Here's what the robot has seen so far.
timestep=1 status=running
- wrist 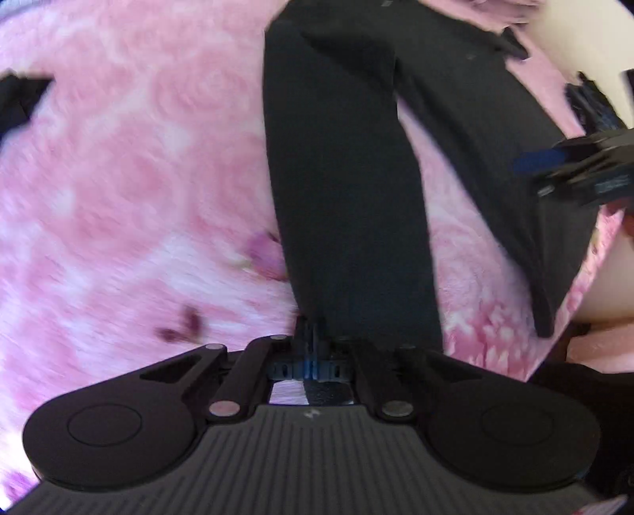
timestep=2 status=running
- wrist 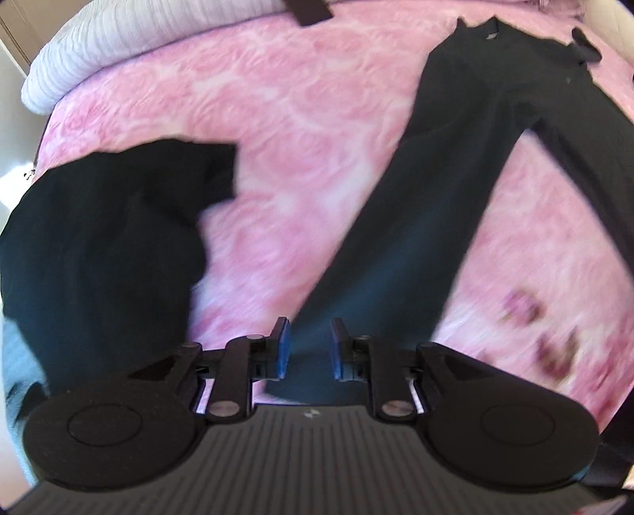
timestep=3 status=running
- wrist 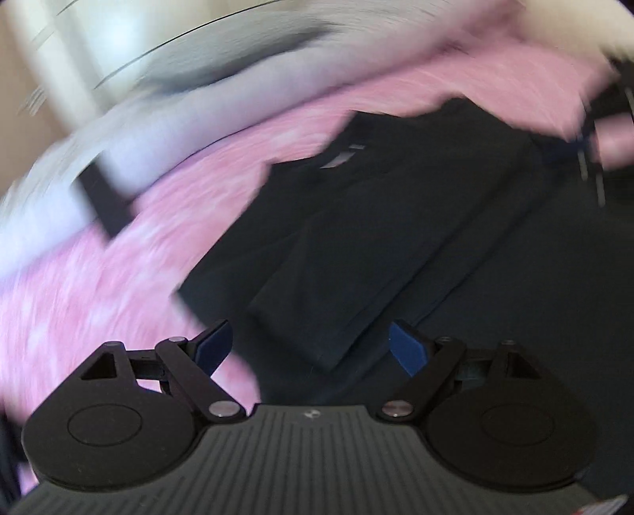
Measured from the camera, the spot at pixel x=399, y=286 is 9.6 in away.
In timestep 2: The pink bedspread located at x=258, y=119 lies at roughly 12.1 in from the camera.
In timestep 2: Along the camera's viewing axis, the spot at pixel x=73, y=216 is 9.0 in out.
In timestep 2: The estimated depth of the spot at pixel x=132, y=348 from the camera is 7.4 in.
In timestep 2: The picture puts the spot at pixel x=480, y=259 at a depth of 9.2 in.
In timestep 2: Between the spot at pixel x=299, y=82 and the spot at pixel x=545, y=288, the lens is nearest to the spot at pixel x=545, y=288.
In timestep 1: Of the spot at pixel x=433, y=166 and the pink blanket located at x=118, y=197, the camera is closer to the pink blanket located at x=118, y=197.
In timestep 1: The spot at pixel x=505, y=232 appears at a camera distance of 9.8 in.
